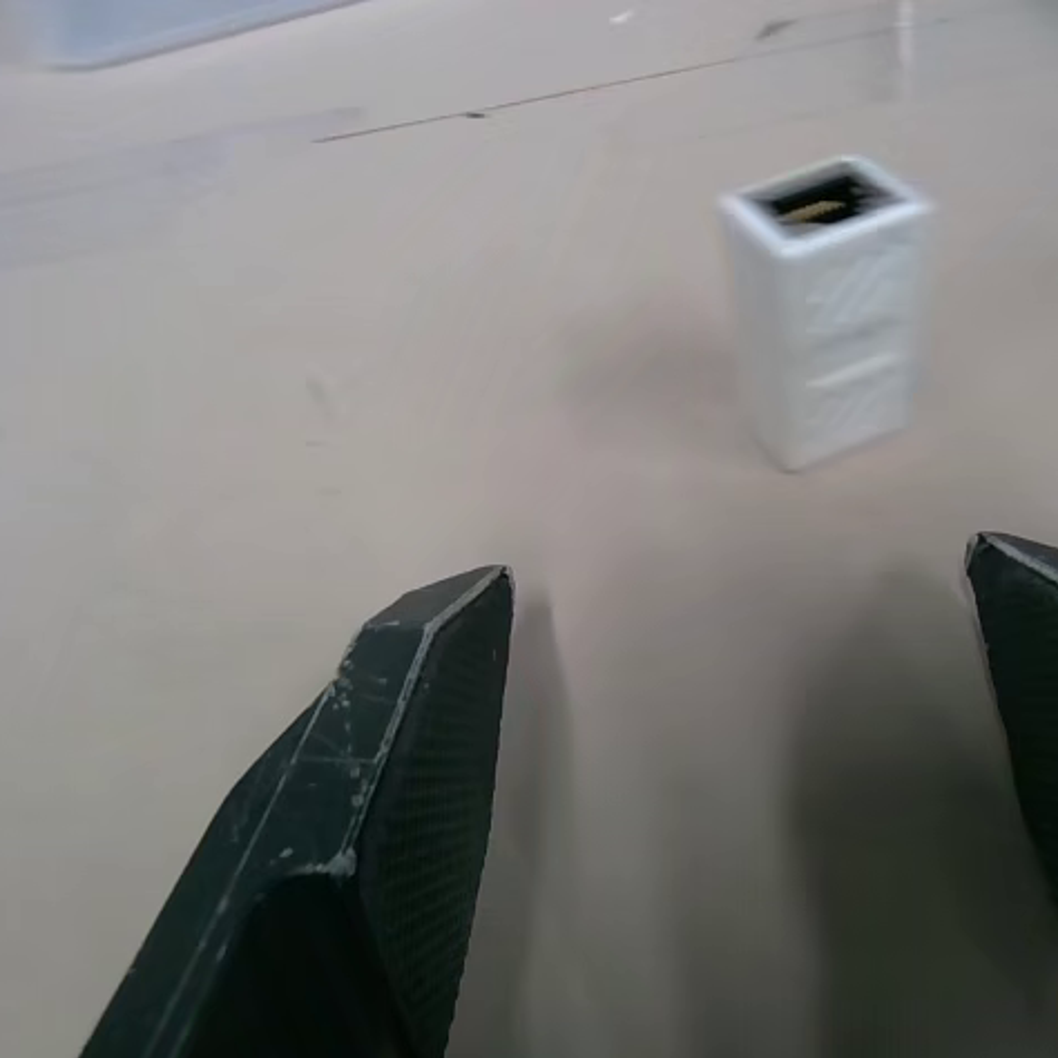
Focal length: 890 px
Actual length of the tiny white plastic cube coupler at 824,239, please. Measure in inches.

1.5 inches

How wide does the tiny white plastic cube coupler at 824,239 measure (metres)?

0.023 metres

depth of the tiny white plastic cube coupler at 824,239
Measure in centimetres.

10.2 centimetres

